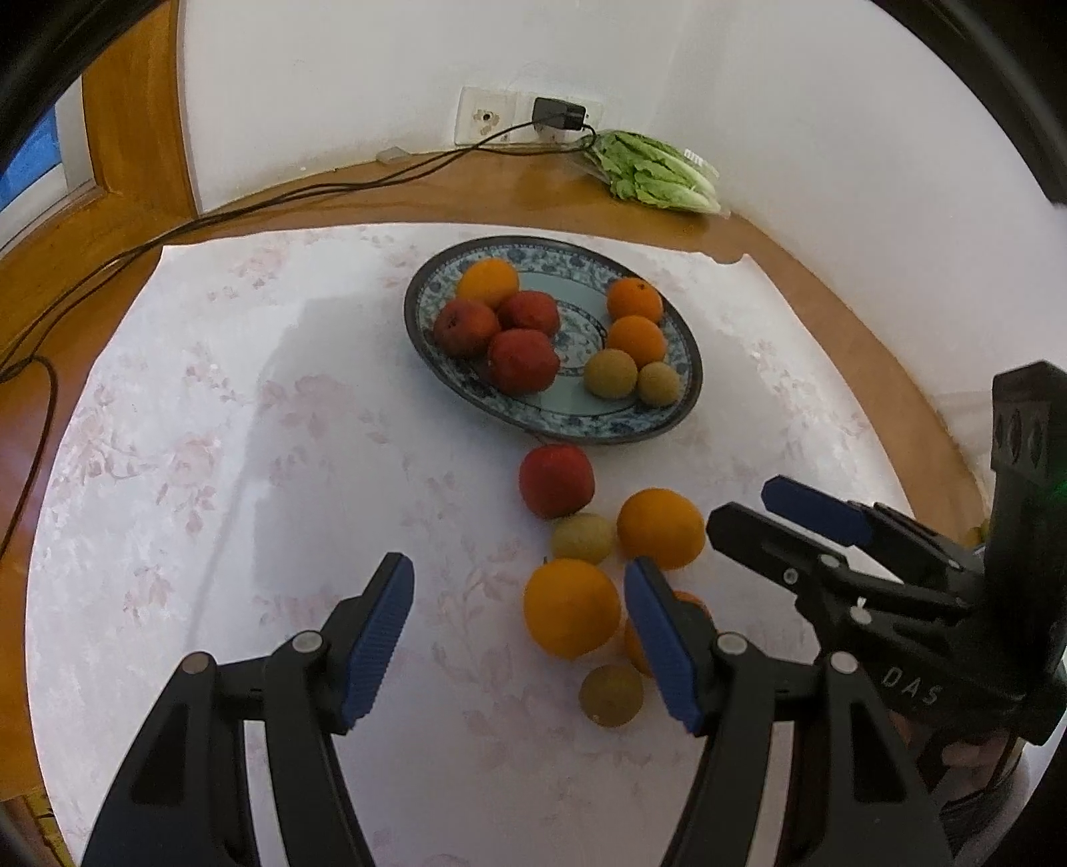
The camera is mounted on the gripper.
### is the yellow fruit @ column 572, row 609 narrow enough for a gripper opening of 2 centimetres? Yes or no?
no

### Which direction on screen, down or up, brings the white floral cloth @ column 261, row 435 to the yellow fruit @ column 572, row 609?
down

### Determine whether the white floral cloth @ column 261, row 435 must move left or right to become horizontally centred in the image.
right

